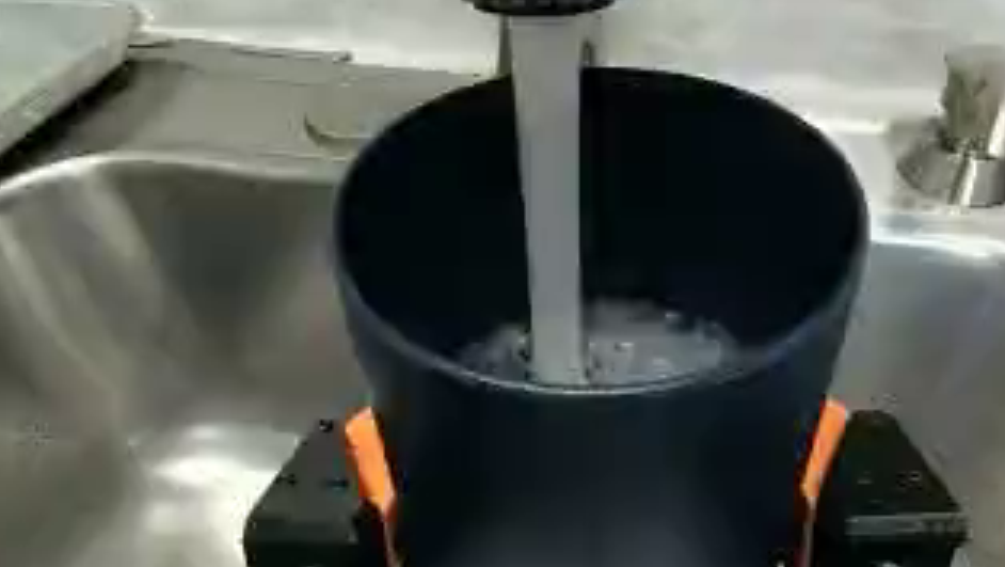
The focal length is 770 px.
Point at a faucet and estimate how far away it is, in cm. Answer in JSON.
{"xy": [958, 158], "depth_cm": 34.2}
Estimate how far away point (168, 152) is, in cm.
38.4
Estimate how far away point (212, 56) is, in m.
0.452
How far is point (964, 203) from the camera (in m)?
0.341
